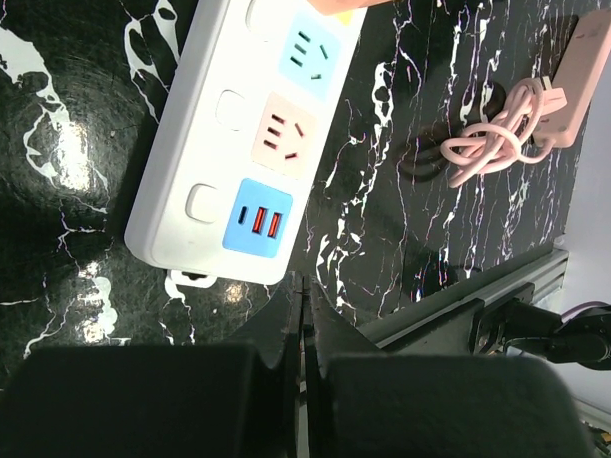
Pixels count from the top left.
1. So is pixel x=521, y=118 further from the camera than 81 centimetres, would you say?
nope
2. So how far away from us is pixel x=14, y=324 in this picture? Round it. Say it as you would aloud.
fifteen centimetres
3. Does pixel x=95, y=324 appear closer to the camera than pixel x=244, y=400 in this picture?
nope
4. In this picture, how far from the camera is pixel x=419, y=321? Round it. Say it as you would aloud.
forty centimetres
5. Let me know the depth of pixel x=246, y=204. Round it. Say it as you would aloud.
eighteen centimetres
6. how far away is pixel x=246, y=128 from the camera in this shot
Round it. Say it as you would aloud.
seventeen centimetres
